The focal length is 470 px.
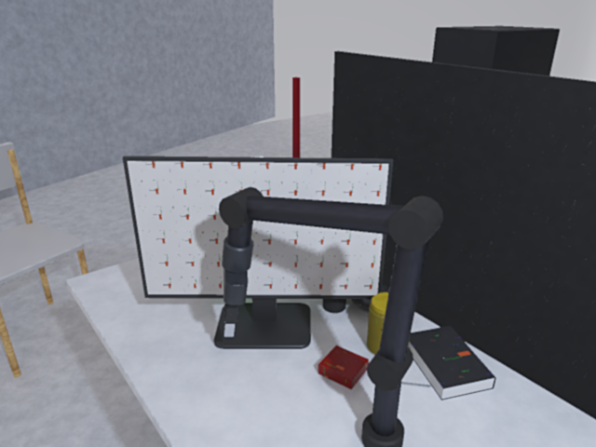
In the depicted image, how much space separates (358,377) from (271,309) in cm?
26.8

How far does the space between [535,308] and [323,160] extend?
0.77m

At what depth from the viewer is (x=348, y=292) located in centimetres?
107.8

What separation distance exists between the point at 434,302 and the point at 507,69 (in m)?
1.18

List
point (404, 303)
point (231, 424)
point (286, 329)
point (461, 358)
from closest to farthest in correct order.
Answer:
point (404, 303), point (231, 424), point (461, 358), point (286, 329)

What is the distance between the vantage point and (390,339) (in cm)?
70.8

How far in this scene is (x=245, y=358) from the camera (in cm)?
102.2

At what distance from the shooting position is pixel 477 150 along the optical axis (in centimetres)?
128.6

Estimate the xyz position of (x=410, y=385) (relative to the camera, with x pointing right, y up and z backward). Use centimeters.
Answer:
(22.8, -32.8, -94.7)

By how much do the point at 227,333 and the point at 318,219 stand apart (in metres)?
0.38

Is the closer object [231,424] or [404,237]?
[404,237]

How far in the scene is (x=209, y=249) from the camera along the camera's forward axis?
1035mm

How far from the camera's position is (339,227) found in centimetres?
69.3

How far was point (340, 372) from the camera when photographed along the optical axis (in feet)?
3.10

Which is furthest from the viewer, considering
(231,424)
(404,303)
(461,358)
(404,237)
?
(461,358)

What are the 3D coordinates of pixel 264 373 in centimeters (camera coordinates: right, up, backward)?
(-6.9, -31.3, -98.0)

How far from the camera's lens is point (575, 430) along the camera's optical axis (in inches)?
33.15

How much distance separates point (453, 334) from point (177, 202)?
67.3 centimetres

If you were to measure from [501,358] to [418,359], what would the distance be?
55.3 centimetres

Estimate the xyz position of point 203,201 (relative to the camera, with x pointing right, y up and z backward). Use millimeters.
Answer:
(-197, 46, -987)

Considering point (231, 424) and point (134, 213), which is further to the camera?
point (134, 213)

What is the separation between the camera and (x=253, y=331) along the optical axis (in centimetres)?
109.0
